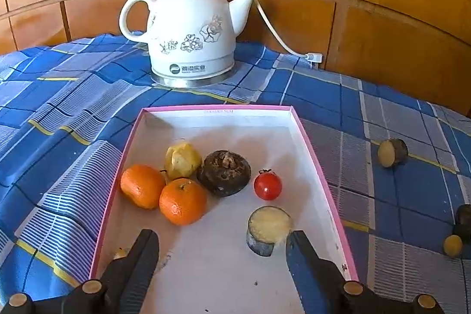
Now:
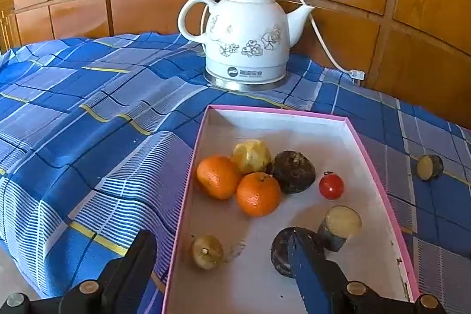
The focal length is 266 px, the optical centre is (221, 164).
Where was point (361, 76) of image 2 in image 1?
[318, 59]
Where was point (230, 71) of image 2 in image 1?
[172, 68]
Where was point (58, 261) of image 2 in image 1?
[7, 279]
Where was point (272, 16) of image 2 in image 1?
[211, 6]
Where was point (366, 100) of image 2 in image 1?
[323, 84]
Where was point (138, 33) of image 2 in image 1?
[94, 36]
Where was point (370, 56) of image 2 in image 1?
[328, 37]
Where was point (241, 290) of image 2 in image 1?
[165, 304]
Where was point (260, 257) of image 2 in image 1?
[186, 267]
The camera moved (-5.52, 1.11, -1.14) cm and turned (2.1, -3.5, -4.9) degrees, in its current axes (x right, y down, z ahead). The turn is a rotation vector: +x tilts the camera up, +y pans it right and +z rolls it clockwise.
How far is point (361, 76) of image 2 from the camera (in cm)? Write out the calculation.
Same point in image 1: (318, 59)
Lens distortion: too large to triangulate
Depth: about 49.0 cm
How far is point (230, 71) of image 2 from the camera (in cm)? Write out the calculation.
Same point in image 1: (172, 68)
Lens distortion: too large to triangulate
Depth: about 42.3 cm
